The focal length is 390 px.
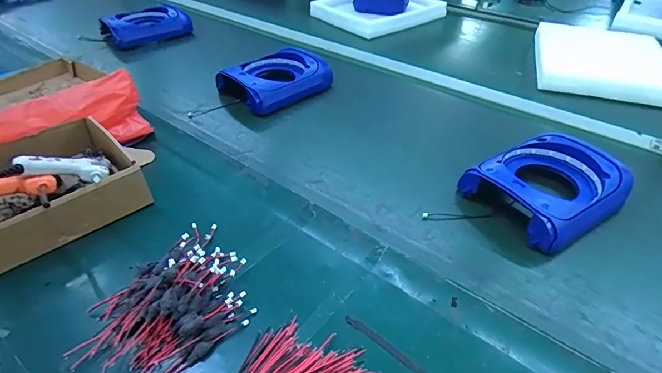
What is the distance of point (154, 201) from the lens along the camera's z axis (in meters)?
0.58

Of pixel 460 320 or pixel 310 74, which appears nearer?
pixel 460 320

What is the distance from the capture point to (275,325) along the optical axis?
1.456ft

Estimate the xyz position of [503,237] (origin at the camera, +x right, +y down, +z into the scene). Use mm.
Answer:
(248, 73, 567)

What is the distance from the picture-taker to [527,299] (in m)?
0.48

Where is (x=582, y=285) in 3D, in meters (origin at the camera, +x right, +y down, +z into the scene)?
(0.323, 0.127, 0.504)

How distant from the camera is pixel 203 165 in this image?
0.68 m

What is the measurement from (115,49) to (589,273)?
106.8 centimetres

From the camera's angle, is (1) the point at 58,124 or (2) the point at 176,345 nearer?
(2) the point at 176,345

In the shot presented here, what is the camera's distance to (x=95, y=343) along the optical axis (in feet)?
1.33

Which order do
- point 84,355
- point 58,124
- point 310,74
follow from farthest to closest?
point 310,74 → point 58,124 → point 84,355

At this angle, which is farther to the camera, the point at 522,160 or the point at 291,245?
the point at 522,160

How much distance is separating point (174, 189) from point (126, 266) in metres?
0.16

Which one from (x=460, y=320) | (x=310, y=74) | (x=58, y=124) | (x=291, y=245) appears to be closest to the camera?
(x=460, y=320)

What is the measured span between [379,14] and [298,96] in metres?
0.46

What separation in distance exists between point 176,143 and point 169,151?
2.1cm

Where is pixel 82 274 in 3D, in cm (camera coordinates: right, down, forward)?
(-31.5, 11.2, 49.7)

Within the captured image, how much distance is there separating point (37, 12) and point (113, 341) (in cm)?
103.4

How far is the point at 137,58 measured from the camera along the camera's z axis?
97.7 cm

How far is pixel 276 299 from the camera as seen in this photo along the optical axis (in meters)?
0.47

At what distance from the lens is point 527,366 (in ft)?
1.35

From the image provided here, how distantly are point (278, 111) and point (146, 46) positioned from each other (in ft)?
1.52

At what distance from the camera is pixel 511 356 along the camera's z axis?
420mm
